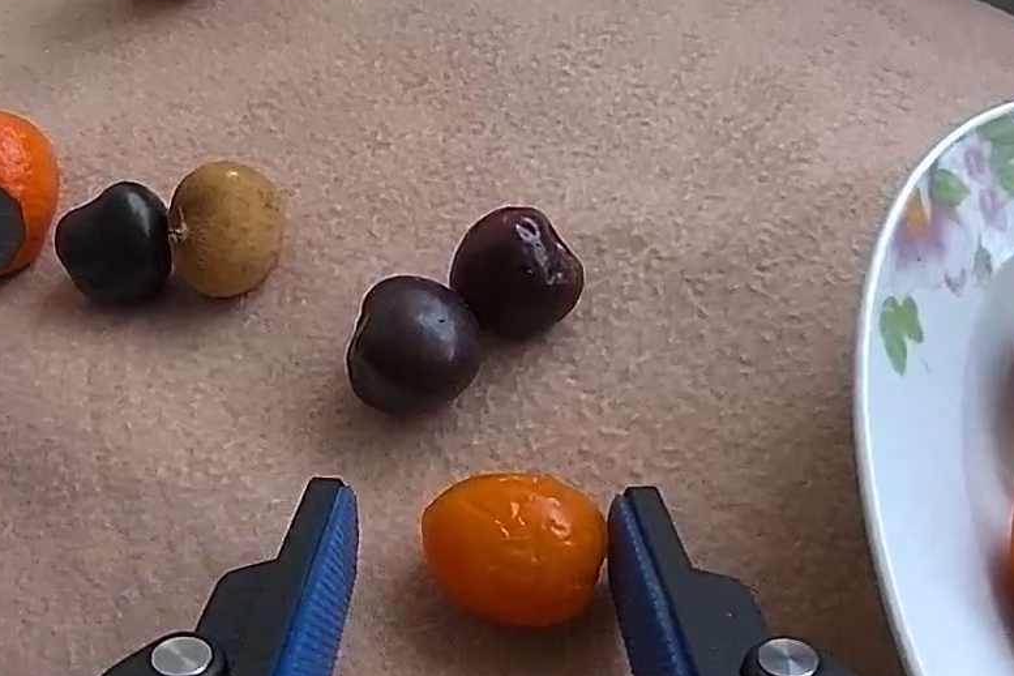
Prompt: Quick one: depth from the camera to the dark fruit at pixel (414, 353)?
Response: 138 mm

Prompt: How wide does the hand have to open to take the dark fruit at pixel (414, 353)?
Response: 23 mm

